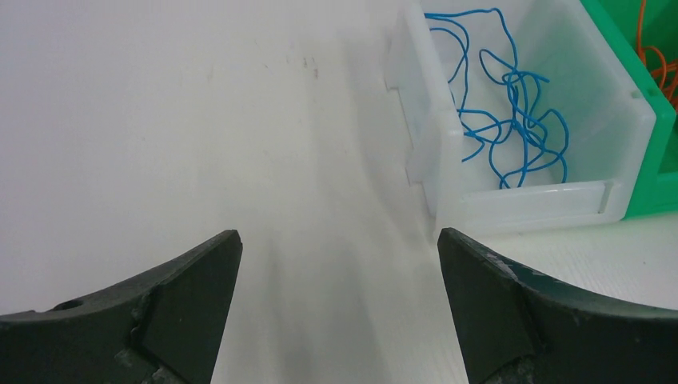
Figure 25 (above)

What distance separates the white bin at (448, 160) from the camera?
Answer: 184mm
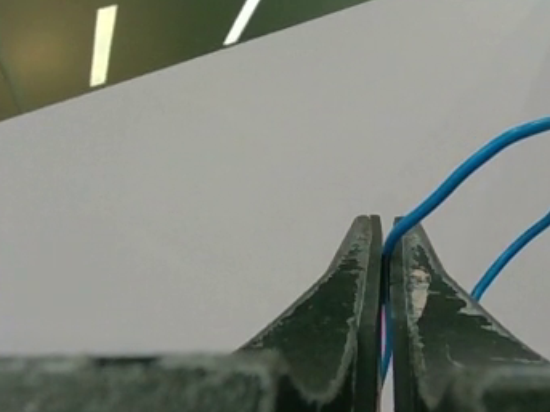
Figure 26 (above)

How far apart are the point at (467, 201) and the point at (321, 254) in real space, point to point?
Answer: 200mm
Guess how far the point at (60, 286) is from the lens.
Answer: 707mm
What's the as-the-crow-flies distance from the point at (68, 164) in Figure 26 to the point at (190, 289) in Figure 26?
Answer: 173mm
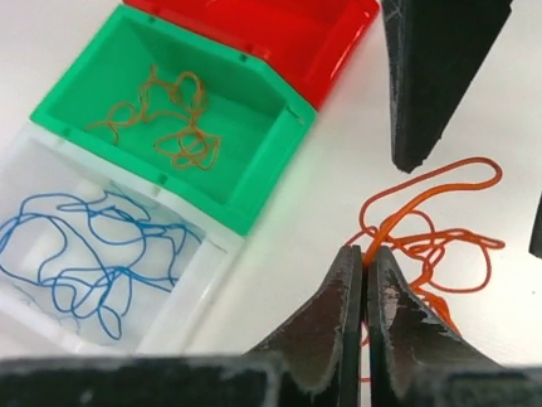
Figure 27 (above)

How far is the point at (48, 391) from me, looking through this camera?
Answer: 36mm
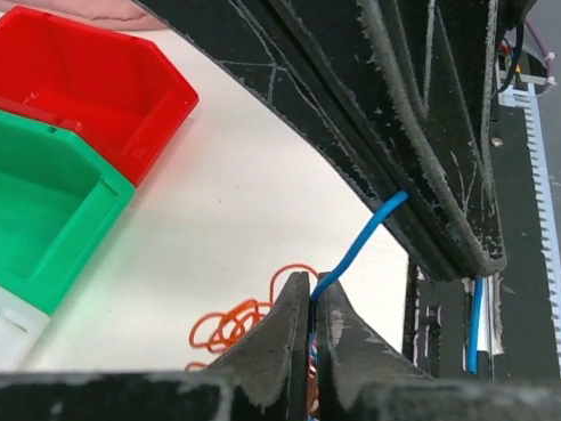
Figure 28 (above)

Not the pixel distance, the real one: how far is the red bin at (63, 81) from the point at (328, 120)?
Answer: 498mm
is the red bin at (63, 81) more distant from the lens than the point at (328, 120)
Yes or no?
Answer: Yes
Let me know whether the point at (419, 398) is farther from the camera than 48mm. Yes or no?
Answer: No
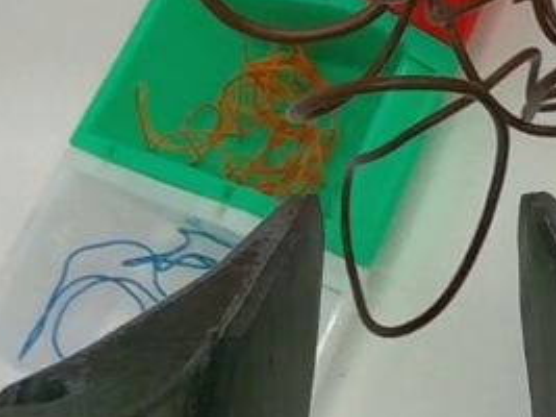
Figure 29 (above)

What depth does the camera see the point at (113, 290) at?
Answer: 545mm
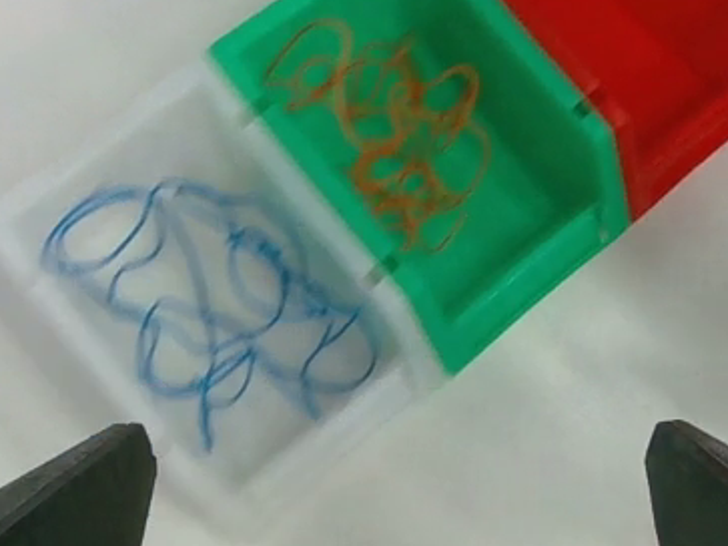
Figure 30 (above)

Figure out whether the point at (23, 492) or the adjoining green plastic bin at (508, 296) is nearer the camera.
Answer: The point at (23, 492)
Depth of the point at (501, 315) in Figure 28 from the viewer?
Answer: 385mm
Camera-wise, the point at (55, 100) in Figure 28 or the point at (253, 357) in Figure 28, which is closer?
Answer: The point at (253, 357) in Figure 28
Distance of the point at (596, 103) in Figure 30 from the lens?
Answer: 392mm
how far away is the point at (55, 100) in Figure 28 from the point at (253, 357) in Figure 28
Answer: 503mm
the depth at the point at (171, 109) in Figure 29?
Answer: 548mm
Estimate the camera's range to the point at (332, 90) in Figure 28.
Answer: 83mm
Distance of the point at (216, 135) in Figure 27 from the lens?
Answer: 497mm
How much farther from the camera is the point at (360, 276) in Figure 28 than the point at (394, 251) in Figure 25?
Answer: 180mm
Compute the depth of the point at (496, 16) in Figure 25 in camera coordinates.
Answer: 261mm
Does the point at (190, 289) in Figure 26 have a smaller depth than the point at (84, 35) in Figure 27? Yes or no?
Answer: No
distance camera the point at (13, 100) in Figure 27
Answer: 562mm
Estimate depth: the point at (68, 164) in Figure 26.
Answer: 728mm
